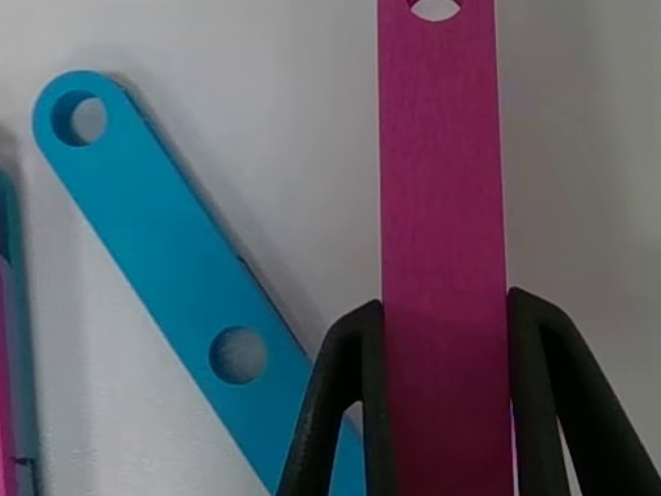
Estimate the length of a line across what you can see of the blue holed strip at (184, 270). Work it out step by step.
Actual span ≈ 1.8 cm
Endpoints: (141, 300), (227, 243)
Span in the image = √((227 - 141)² + (300 - 243)²) = 103 px
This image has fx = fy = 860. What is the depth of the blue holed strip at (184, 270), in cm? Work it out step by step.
Depth = focal length · actual span / span in the image = 860 · 1.8 / 103 = 15.0 cm
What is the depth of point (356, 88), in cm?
15.3
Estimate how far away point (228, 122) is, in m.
0.155
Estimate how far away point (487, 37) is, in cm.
12.6
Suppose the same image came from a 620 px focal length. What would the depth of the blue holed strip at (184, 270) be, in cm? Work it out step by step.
Depth = focal length · actual span / span in the image = 620 · 1.8 / 103 = 10.8 cm
